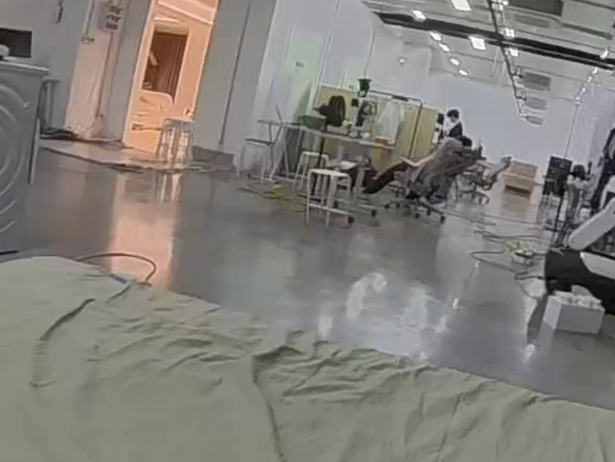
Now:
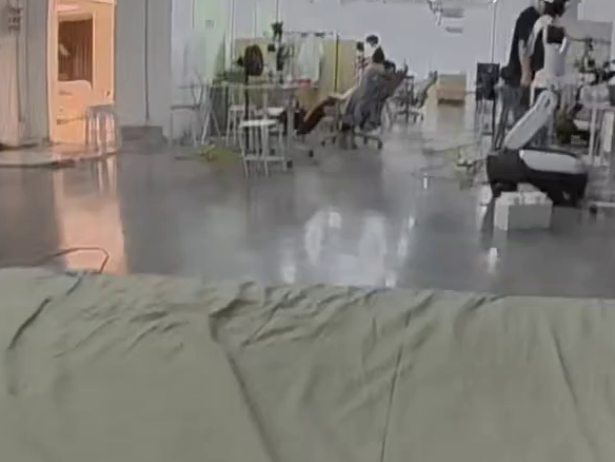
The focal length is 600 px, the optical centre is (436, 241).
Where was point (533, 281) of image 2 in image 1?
[572, 384]
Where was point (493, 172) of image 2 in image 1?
[551, 268]
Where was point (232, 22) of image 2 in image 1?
[321, 69]
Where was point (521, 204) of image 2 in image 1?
[574, 305]
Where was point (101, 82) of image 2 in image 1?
[183, 99]
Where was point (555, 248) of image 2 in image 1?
[598, 355]
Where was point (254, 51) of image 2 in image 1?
[337, 101]
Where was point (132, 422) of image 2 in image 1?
[155, 448]
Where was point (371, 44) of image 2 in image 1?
[451, 119]
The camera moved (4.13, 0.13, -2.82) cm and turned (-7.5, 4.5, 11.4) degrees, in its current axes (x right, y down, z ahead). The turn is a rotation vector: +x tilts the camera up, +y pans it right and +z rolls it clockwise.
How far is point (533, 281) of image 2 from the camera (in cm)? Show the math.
Same point in image 1: (572, 384)
Lens distortion: small
With the camera's turn undone = (572, 384) rotated by (7.5, -4.5, -11.4) degrees = (538, 278)
Parallax in x = 538 - 533 = 5 px, too small to triangulate
Depth by eye ≈ 270.3 cm
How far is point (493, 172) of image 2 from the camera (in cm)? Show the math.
Same point in image 1: (551, 268)
Lens distortion: small
With the camera's turn undone = (551, 268) rotated by (7.5, -4.5, -11.4) degrees = (499, 171)
Parallax in x = 499 - 493 = 6 px, too small to triangulate
Depth by eye ≈ 411.4 cm
